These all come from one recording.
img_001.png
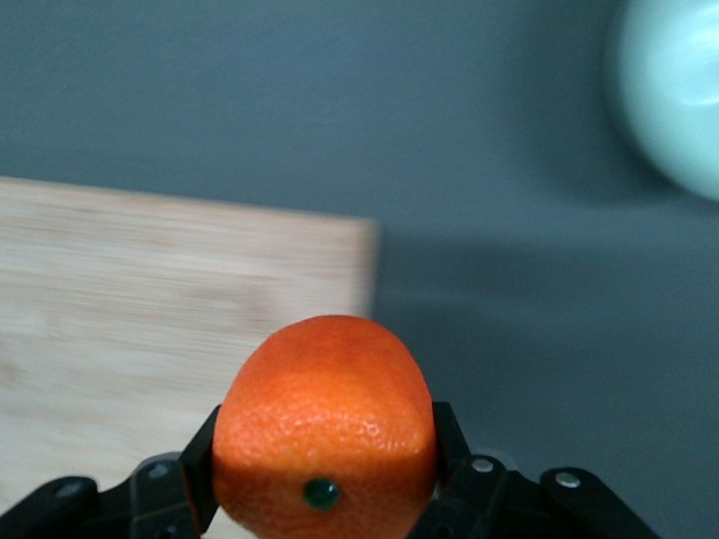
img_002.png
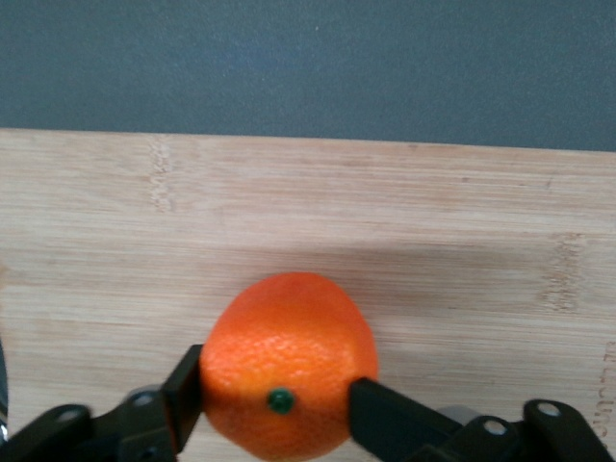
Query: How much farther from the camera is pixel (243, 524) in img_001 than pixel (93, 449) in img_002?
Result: 2 centimetres
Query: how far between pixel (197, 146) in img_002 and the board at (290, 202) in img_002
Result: 5 centimetres
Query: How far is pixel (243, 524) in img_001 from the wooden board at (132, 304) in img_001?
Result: 16 centimetres
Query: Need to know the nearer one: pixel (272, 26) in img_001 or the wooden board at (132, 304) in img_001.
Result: pixel (272, 26) in img_001
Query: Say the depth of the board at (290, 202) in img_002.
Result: 17 centimetres
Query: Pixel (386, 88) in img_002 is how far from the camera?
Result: 17 centimetres
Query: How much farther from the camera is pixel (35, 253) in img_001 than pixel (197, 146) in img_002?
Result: 8 centimetres
